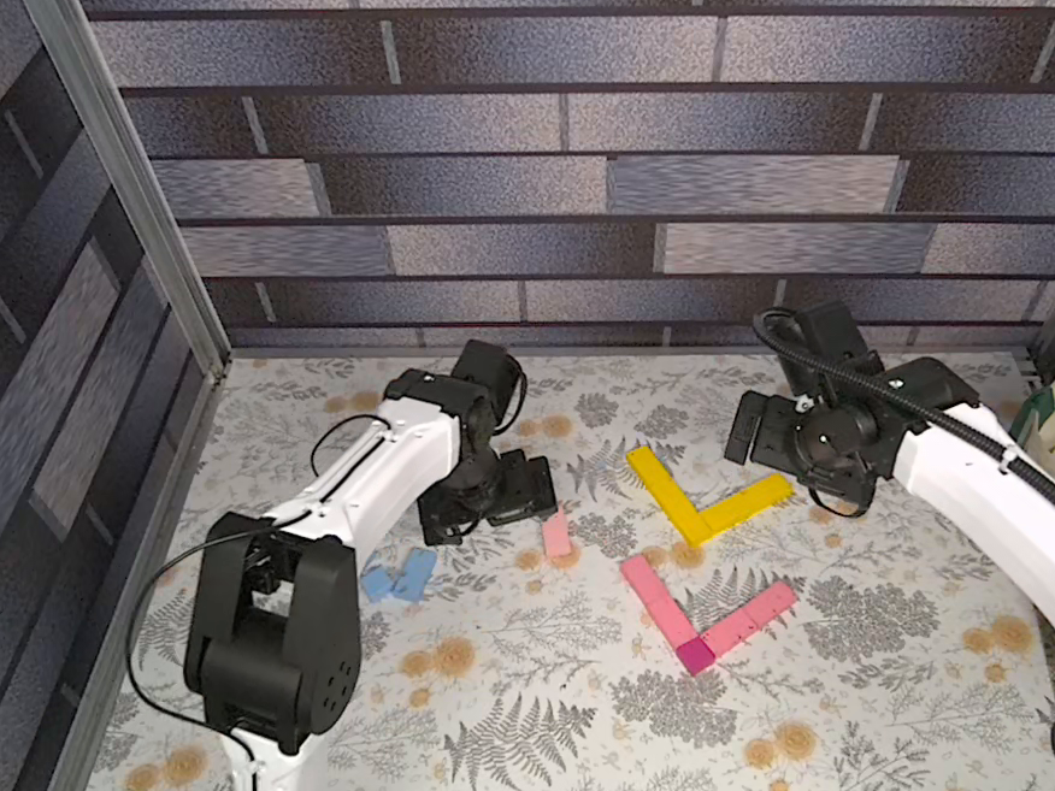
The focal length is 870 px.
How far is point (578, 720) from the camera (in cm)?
90.4
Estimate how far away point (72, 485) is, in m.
0.942
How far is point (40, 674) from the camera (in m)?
0.888
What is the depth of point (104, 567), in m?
1.021
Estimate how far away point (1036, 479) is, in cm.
54.6
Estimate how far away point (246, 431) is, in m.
1.150
